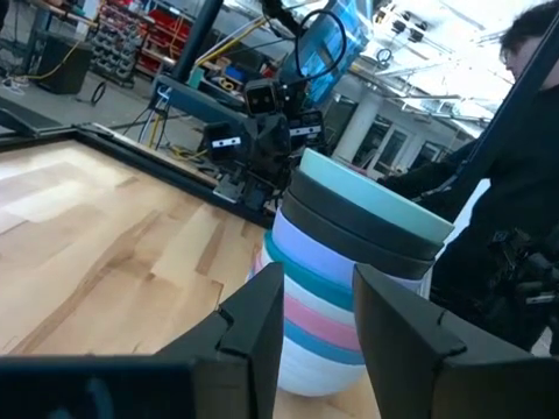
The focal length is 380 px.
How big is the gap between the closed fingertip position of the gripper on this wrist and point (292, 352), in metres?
0.24

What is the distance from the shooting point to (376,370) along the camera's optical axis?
0.280 feet

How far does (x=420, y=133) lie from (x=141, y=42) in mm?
3729

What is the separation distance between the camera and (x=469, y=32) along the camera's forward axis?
473.8 centimetres

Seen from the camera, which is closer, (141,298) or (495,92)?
(141,298)

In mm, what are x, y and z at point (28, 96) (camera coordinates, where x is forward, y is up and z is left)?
(3318, 996, 2201)

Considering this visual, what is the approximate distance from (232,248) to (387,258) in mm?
305

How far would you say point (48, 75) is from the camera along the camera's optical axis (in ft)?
12.83

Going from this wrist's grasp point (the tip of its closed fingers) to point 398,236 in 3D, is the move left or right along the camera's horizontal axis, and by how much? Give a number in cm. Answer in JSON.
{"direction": "right", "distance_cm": 8.1}

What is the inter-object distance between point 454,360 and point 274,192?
0.72 metres

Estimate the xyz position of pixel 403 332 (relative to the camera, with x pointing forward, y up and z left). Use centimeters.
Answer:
(7.1, -2.3, -2.4)

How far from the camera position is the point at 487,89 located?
4852 mm

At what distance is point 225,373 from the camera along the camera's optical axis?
4.5cm

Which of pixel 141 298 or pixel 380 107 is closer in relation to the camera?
pixel 141 298

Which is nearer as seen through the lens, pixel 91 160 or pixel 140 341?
pixel 140 341

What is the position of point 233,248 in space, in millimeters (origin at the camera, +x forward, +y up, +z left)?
(560, -58, 68)

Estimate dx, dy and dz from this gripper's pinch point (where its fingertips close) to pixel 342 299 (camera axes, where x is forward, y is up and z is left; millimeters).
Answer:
(203, -55, -41)

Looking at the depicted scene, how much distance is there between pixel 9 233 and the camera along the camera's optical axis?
0.36m

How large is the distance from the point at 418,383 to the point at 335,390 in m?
0.31

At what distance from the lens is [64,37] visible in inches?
155.97

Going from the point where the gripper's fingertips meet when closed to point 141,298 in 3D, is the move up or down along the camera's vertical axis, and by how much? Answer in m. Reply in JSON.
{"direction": "down", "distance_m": 0.066}

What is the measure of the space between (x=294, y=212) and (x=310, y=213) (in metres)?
0.02

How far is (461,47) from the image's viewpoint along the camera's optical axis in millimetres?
4806

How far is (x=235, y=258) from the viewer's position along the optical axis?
52.7cm

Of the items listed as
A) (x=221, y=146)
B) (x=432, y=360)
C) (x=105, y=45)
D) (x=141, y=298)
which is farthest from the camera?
(x=105, y=45)

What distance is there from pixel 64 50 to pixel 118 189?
426.6 cm

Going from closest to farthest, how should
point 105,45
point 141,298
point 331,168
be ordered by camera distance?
point 331,168 < point 141,298 < point 105,45
